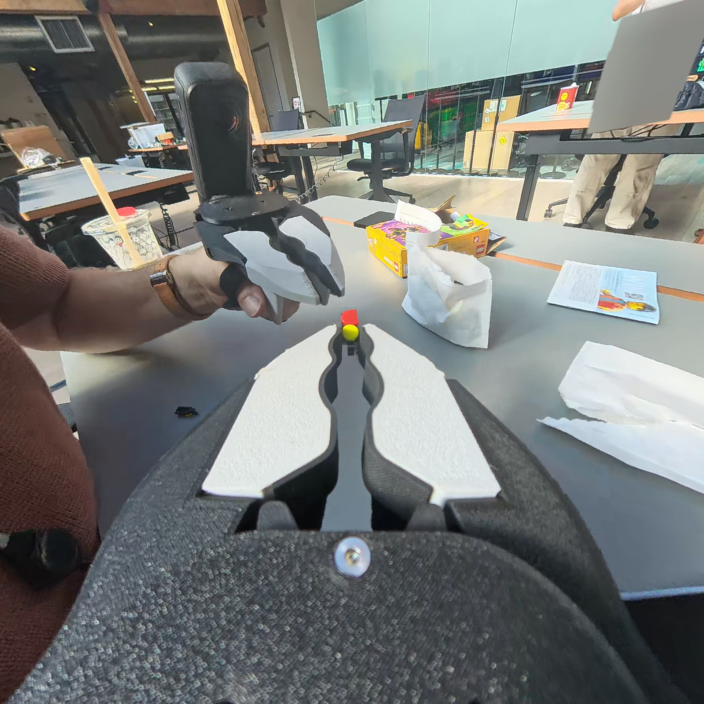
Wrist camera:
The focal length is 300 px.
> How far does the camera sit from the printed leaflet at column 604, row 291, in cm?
36.6cm
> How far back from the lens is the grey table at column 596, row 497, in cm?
20.1cm
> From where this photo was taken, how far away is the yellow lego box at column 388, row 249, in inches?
18.7in
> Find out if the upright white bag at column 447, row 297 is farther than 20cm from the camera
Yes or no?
Yes
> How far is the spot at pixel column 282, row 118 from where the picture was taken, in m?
3.693m
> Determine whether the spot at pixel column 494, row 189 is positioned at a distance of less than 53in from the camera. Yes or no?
No
